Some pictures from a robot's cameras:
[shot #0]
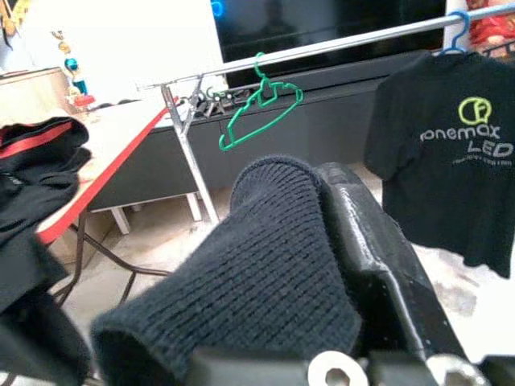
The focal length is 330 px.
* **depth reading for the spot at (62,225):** 521mm
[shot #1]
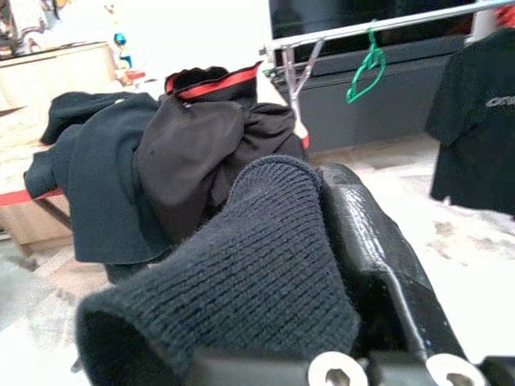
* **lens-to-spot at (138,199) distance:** 419mm
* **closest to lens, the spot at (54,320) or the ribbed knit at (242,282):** the ribbed knit at (242,282)
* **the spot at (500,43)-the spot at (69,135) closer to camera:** the spot at (69,135)
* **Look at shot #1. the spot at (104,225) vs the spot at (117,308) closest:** the spot at (117,308)
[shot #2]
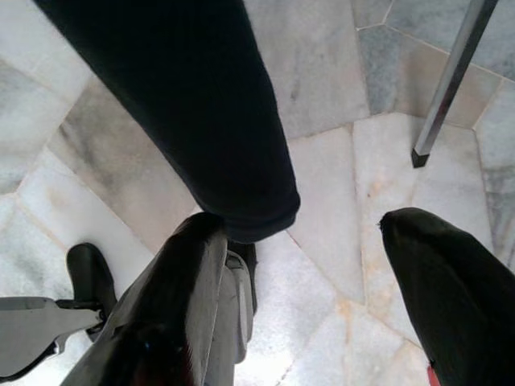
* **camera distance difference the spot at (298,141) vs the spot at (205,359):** 555mm
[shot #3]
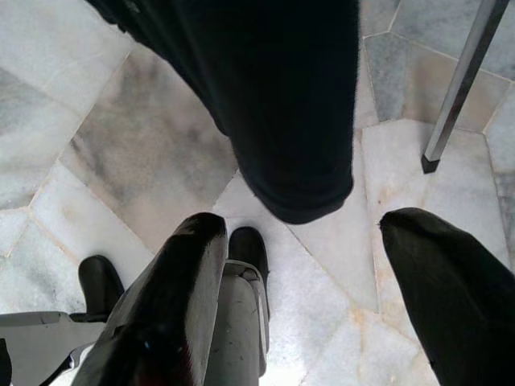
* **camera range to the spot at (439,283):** 73mm
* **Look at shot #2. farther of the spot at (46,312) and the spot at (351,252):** the spot at (351,252)
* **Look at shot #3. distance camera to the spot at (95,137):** 644mm
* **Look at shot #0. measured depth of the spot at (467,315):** 1091mm
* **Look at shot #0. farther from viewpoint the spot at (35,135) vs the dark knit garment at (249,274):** the spot at (35,135)
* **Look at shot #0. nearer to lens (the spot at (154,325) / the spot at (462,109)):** the spot at (154,325)
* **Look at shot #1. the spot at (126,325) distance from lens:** 67mm
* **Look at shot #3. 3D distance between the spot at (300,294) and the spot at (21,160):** 615mm
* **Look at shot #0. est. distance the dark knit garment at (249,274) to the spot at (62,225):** 549mm
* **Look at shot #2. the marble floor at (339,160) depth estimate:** 624mm
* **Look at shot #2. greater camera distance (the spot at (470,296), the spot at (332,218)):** the spot at (332,218)
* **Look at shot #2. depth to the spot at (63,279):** 632mm
